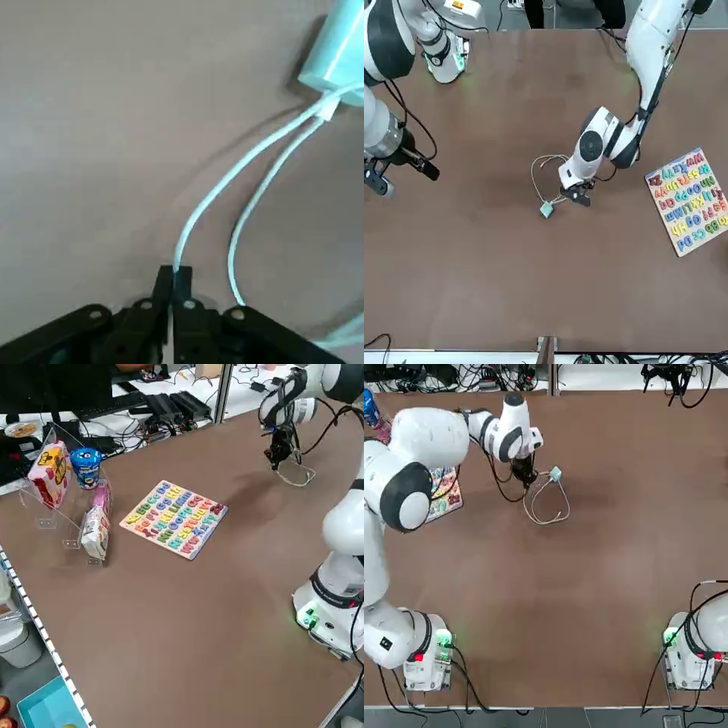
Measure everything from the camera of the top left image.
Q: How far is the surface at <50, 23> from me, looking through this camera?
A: 0.177 m
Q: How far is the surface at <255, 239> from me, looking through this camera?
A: 0.211 m
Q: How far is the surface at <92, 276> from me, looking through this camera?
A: 0.218 m
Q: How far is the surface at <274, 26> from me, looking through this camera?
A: 0.177 m
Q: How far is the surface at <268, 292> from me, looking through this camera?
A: 0.222 m
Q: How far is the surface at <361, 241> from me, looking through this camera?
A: 0.212 m
